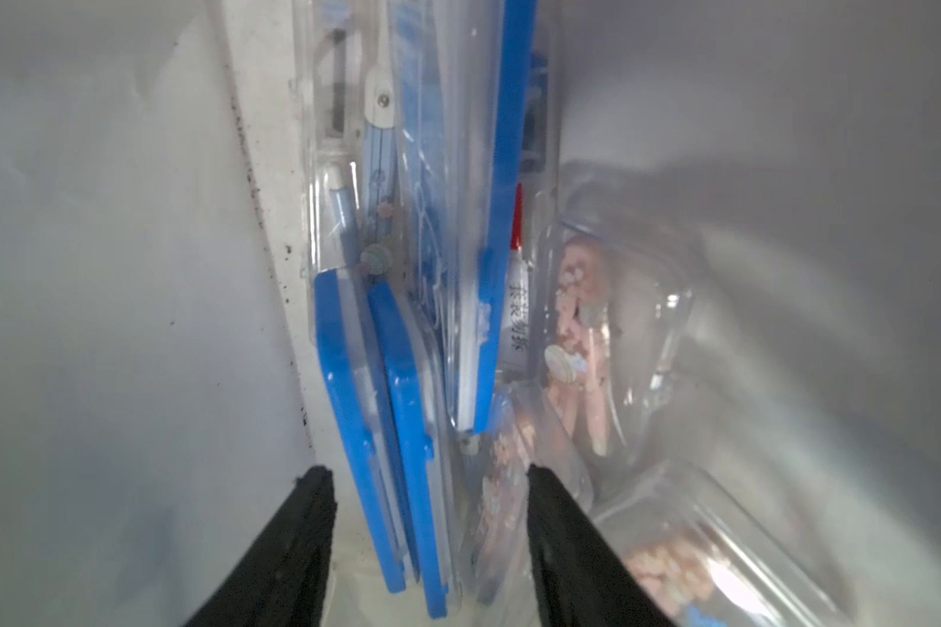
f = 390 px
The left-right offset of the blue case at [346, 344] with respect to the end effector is 28 millimetres left.
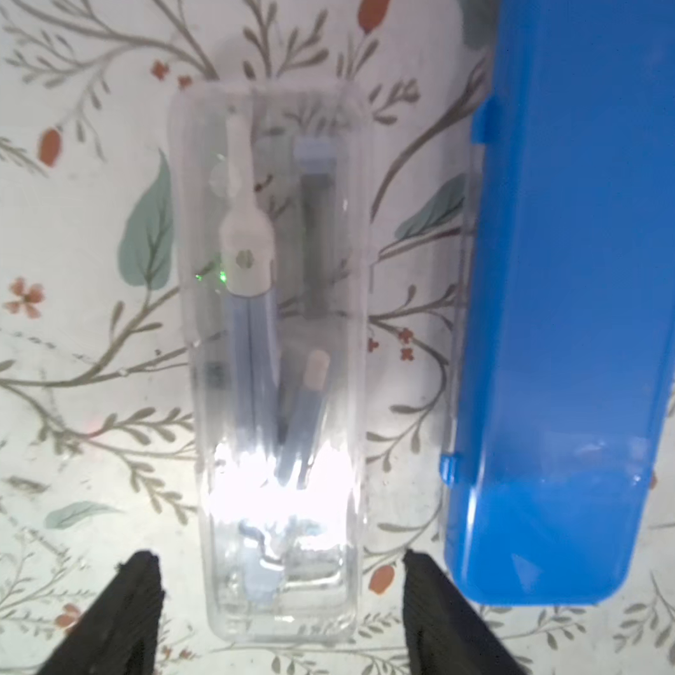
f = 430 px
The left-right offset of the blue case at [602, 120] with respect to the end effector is 70 millimetres right.
